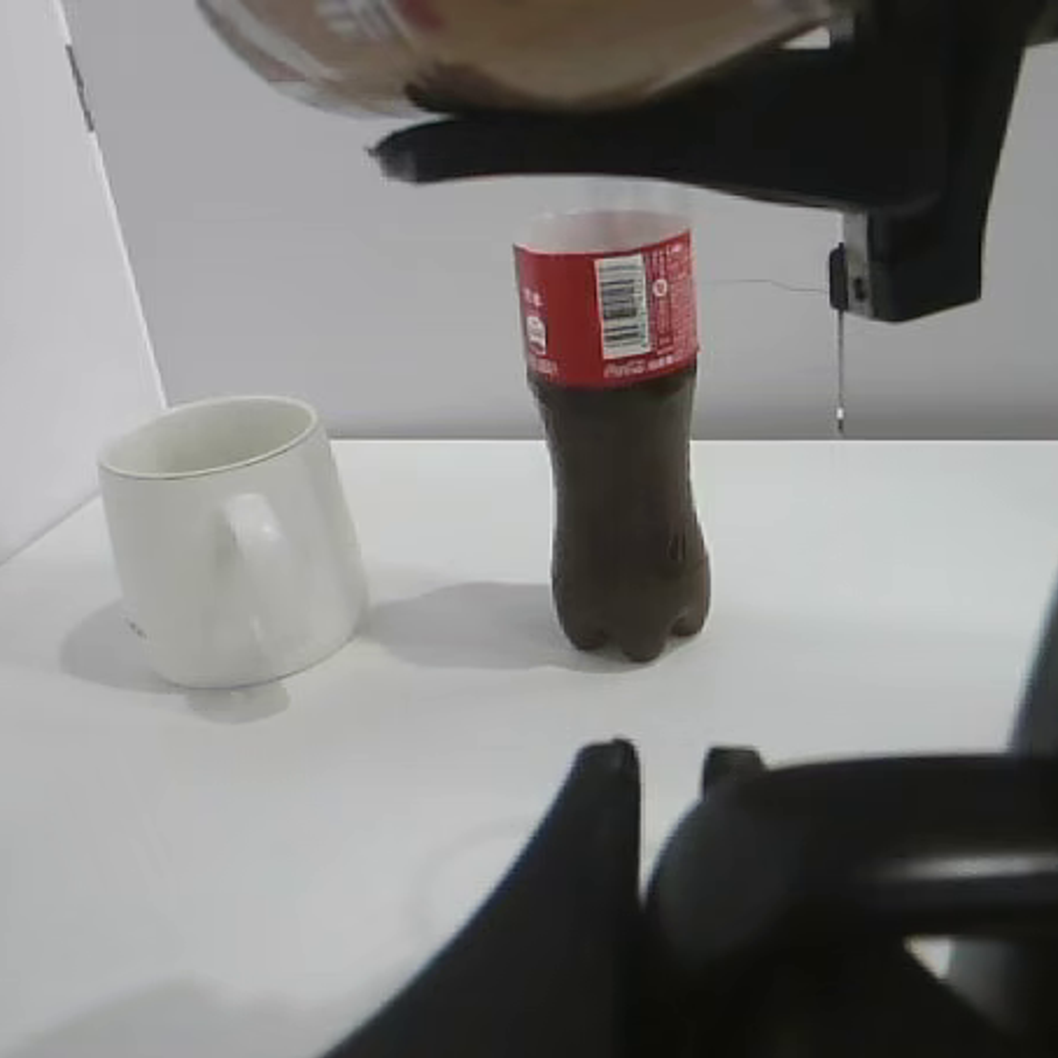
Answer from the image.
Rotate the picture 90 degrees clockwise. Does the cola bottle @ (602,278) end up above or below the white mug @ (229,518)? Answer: below
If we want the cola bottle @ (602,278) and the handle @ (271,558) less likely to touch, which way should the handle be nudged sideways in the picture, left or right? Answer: left
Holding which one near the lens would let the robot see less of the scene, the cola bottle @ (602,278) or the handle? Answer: the cola bottle
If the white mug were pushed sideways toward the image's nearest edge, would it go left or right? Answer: left
